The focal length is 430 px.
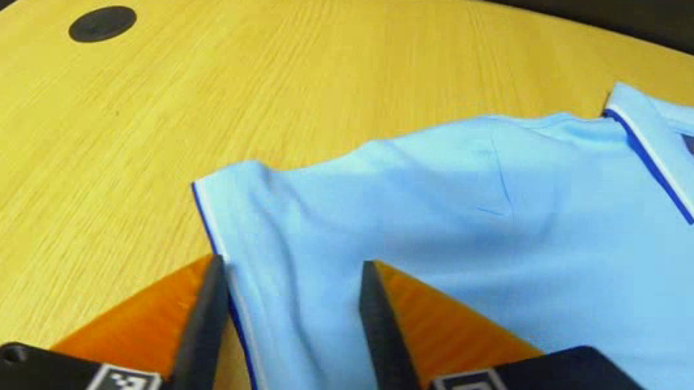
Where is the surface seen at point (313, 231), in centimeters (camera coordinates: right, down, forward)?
(-1.2, 1.6, 15.9)

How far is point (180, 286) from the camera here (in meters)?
0.12

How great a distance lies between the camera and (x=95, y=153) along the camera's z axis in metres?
0.17

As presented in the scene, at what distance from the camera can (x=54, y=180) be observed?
159 millimetres

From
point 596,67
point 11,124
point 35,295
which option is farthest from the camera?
point 596,67

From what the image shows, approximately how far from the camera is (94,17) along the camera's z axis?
0.23 metres

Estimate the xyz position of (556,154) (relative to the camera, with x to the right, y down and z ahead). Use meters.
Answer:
(0.105, -0.017, 0.190)

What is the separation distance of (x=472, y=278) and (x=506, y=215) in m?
0.04

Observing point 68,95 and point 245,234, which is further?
point 68,95

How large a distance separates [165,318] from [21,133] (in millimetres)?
154

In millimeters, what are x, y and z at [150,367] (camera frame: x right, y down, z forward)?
(-43, 50, 84)

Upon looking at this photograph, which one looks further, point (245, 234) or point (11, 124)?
point (11, 124)

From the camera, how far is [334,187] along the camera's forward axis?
0.17 m

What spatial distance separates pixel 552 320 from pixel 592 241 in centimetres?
4.7

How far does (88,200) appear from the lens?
157mm

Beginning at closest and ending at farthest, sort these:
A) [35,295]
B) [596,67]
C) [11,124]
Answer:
[35,295], [11,124], [596,67]

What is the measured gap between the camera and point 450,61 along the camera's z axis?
234mm

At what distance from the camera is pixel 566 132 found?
0.20 meters

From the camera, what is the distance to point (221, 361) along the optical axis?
0.425ft

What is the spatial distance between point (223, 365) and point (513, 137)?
17.1 centimetres

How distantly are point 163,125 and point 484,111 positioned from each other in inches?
6.53

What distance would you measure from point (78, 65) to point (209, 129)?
0.366 feet
